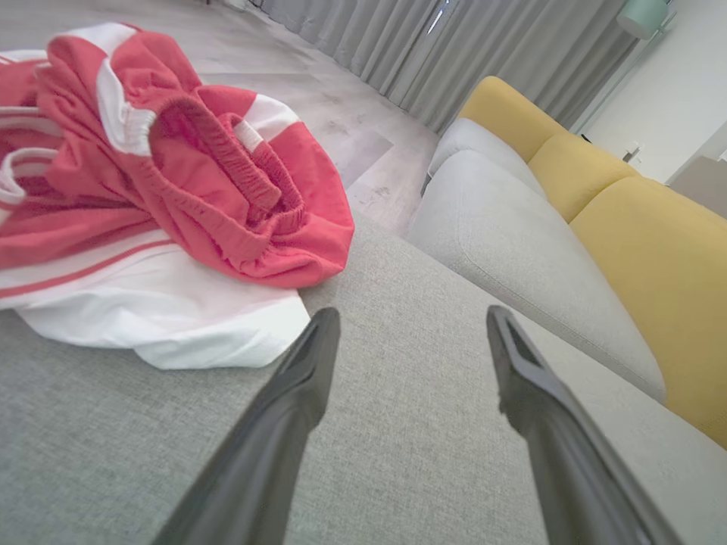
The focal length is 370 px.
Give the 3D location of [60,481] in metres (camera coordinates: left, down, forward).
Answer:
(0.109, 0.076, 0.139)

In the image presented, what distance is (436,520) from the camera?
0.18 m

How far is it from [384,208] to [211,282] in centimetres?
129.5

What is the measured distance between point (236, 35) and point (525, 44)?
228.4 cm

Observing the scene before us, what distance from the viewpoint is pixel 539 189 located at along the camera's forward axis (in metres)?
1.75

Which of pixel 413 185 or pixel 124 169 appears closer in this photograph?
pixel 124 169

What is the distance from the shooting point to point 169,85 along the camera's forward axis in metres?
0.21

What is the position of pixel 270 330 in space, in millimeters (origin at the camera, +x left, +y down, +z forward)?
(49, 31, 205)

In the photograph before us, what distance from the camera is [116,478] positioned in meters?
0.15

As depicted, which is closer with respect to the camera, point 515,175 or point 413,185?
point 515,175

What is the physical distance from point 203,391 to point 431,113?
11.978ft

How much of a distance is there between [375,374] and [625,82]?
11.343ft

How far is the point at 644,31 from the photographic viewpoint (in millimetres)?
2390

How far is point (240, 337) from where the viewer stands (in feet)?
0.63

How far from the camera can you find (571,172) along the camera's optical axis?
1.79m

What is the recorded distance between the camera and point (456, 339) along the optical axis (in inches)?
12.20

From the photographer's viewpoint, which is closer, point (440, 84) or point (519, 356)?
point (519, 356)
